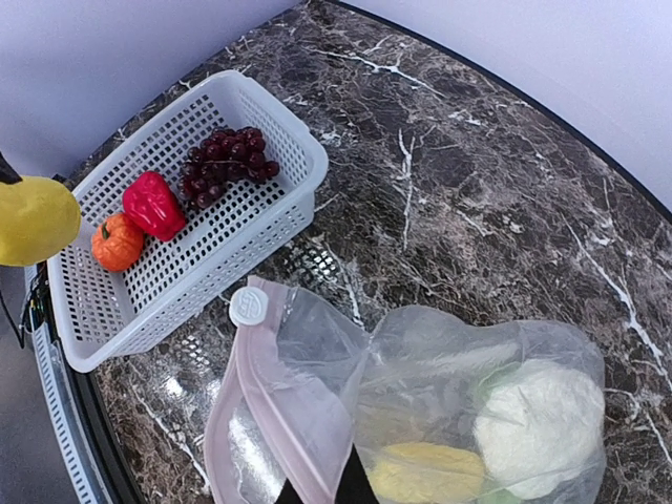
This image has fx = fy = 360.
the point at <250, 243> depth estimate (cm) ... 33.8
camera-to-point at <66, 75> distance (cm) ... 51.6
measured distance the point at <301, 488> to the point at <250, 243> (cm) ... 29.1
